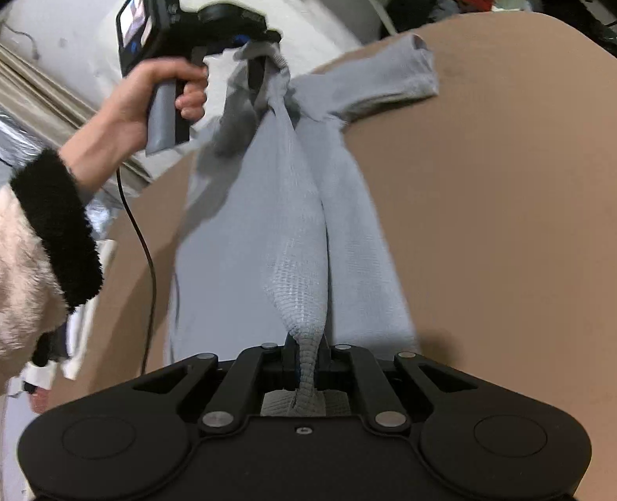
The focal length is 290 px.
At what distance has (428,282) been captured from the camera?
0.566ft

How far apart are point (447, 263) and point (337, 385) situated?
11.9 centimetres

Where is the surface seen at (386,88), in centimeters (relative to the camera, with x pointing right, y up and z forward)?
(9.2, 19.1, 29.6)

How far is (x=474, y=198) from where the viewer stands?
0.599 ft

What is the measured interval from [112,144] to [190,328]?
0.650ft

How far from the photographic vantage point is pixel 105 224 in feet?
3.768

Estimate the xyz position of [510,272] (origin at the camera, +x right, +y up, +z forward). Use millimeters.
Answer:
(120, -11, 143)

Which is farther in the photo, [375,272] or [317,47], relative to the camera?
[317,47]

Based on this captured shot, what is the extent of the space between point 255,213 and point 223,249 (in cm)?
5.4

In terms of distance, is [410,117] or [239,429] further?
[410,117]

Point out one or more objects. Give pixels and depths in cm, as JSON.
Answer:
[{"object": "brown worktop", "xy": [503, 231], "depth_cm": 15.7}]

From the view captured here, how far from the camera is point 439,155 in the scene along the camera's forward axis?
222 mm

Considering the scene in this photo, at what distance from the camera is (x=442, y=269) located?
0.562 feet

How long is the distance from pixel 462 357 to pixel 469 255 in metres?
0.064

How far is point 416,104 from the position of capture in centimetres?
27.6

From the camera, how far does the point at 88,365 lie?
0.449 meters

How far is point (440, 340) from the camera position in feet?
0.489
